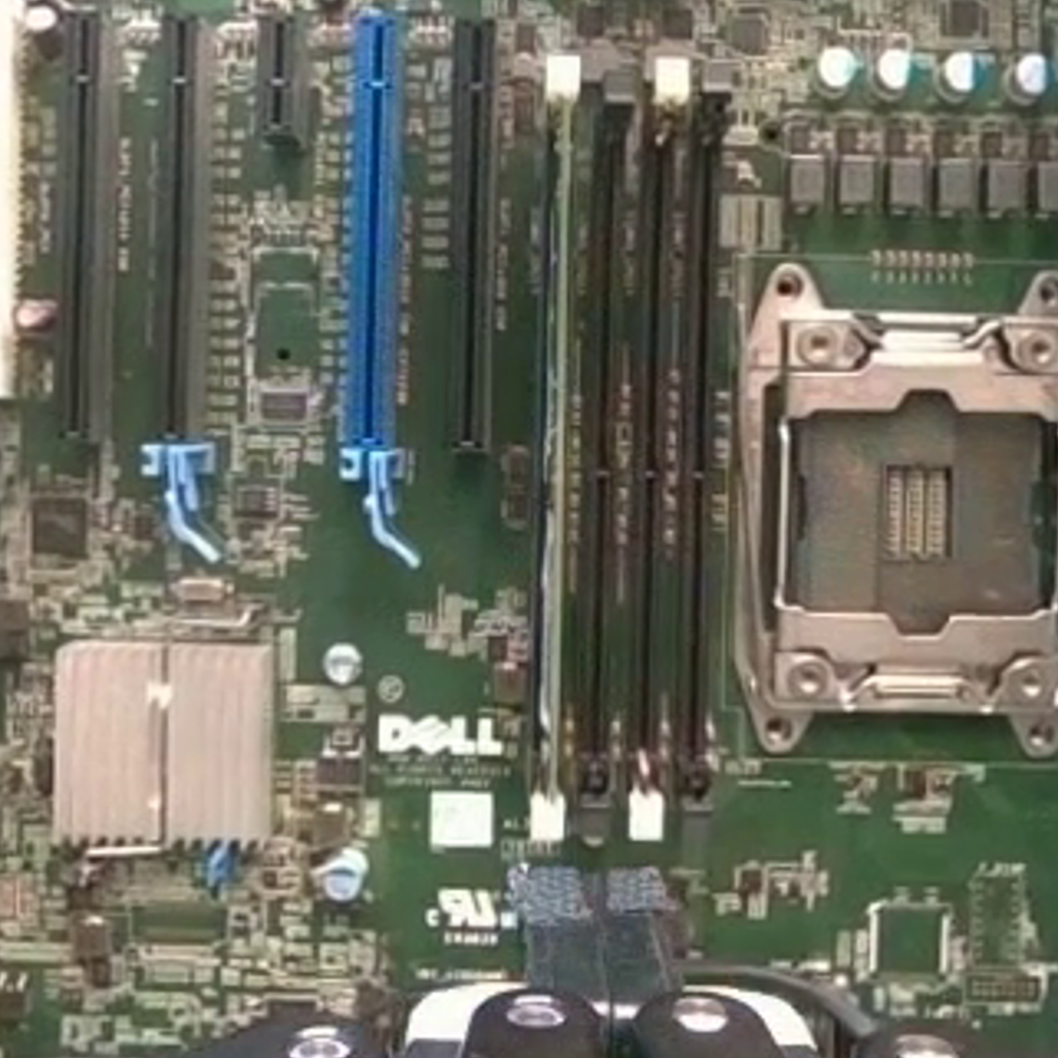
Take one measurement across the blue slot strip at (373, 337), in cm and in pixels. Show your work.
Real size ≈ 11.0 cm
Endpoints: (361, 14), (381, 545)
Apparent size = √((381 − 361)² + (545 − 14)²) = 531 px
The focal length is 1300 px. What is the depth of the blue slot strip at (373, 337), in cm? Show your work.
Depth = focal length × real size / apparent size = 1300 × 11.0 / 531 = 26.9 cm
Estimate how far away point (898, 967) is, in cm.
27.9
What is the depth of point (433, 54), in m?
0.279
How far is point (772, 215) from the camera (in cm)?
27.8
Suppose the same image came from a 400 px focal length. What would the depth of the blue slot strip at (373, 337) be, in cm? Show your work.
Depth = focal length × real size / apparent size = 400 × 11.0 / 531 = 8.3 cm
